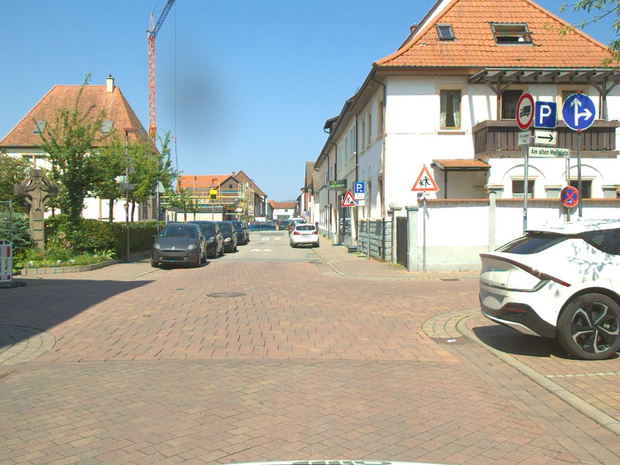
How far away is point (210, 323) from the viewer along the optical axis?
960 cm

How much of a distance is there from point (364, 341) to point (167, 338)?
8.66ft

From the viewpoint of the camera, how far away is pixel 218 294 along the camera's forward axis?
41.7ft

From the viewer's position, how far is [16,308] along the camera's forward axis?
452 inches

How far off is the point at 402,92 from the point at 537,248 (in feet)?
53.4

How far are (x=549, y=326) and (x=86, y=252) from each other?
1781 centimetres

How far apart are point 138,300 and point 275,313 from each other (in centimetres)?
323

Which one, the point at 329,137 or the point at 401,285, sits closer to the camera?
the point at 401,285

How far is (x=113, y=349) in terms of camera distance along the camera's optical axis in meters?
7.86

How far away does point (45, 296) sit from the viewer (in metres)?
13.1

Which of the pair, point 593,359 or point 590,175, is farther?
point 590,175

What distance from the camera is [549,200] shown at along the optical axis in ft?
60.7

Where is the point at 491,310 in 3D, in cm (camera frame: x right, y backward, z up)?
(233, -804, -96)

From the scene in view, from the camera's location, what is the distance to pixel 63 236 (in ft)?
67.7

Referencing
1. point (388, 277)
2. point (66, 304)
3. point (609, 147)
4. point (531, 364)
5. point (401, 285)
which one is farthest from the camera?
point (609, 147)

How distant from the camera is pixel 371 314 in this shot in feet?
34.5

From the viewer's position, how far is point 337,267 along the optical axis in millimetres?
21417

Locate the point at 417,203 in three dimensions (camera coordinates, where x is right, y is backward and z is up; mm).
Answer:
(3927, -22837, 999)

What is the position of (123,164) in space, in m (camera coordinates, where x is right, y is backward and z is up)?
(-6.51, -21.79, 2.25)

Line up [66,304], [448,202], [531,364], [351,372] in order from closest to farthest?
[351,372] < [531,364] < [66,304] < [448,202]

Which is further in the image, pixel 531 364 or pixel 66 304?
pixel 66 304

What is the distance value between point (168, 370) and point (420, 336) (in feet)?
12.4

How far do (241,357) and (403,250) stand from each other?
14031 millimetres
